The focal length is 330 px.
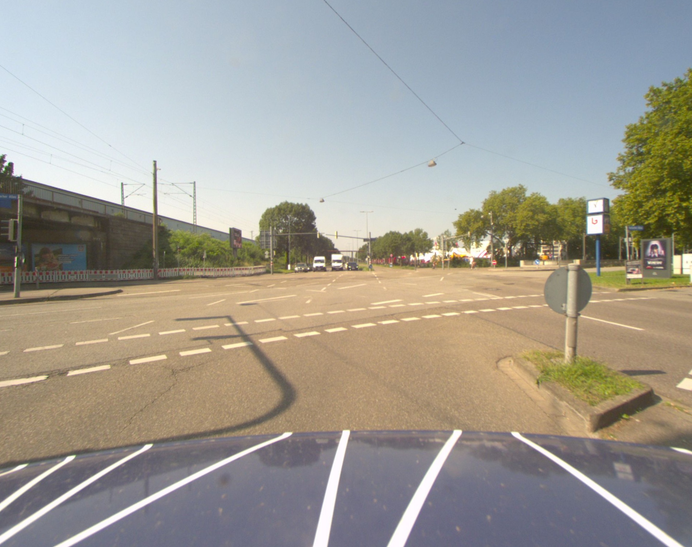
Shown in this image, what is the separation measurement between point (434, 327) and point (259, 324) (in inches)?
176

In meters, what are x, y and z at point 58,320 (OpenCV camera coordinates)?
(-8.46, 1.38, 9.78)

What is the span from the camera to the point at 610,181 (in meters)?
32.5

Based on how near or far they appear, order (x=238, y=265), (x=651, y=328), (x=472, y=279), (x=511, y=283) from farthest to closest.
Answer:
(x=238, y=265) > (x=472, y=279) > (x=511, y=283) > (x=651, y=328)

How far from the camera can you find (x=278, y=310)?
429 inches

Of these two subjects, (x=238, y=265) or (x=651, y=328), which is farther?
(x=238, y=265)

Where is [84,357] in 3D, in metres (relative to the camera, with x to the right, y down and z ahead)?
(-4.70, 1.50, 5.99)

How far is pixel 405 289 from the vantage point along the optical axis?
17373 millimetres

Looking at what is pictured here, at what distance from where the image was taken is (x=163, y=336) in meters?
7.41

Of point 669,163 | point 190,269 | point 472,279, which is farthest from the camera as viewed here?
point 190,269

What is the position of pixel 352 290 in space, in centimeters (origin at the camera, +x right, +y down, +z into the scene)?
(33, 86, 1655)

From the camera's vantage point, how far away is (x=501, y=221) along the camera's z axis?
67.8 m

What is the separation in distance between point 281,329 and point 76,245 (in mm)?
31727

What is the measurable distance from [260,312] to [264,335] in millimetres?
3143

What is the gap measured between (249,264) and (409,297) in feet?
119

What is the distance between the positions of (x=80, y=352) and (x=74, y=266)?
99.6 feet

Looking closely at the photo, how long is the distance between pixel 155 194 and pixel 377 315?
30.8 meters

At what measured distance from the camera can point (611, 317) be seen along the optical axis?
30.2 feet

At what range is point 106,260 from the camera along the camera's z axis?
104 ft

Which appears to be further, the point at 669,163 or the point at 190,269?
the point at 190,269

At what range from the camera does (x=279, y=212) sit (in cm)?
6003

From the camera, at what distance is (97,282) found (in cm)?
2954

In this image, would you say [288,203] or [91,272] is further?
[288,203]
